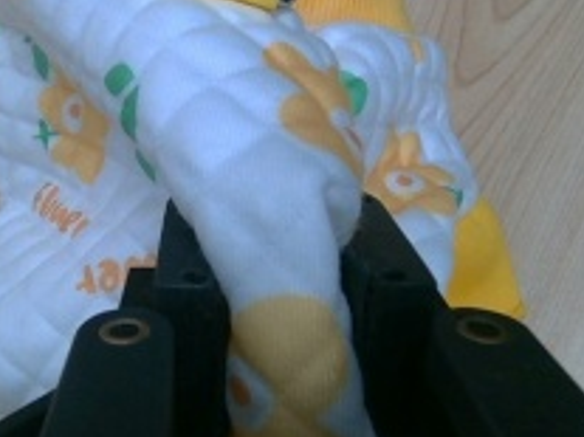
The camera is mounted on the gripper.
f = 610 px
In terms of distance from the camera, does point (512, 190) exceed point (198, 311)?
yes
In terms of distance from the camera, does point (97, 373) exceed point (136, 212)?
no
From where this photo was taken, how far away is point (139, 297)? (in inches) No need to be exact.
around 3 inches
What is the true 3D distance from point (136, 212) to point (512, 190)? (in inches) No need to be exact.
around 5 inches
